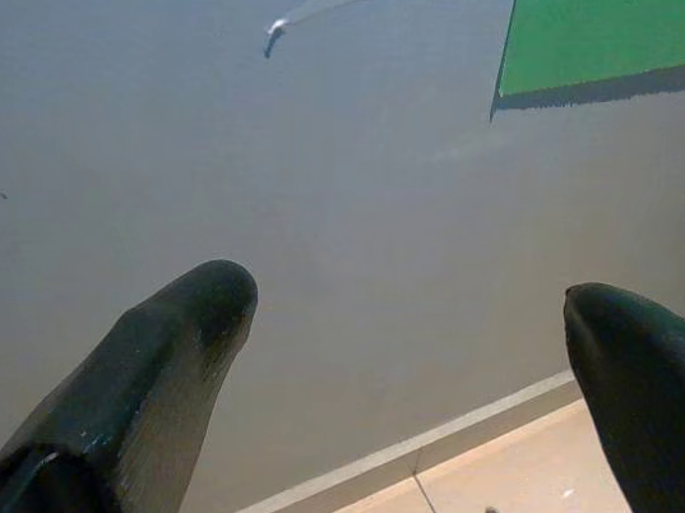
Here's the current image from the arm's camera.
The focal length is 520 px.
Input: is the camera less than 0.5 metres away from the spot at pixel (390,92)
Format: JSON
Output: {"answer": true}
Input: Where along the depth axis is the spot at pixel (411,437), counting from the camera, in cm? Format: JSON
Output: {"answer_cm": 75.4}
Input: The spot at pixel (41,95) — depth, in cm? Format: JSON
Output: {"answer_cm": 26.6}
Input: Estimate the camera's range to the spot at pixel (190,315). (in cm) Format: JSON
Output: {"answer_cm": 7.8}
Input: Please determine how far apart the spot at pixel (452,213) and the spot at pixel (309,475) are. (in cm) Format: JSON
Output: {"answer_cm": 43.8}
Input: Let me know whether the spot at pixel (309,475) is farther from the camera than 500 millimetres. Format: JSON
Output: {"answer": true}
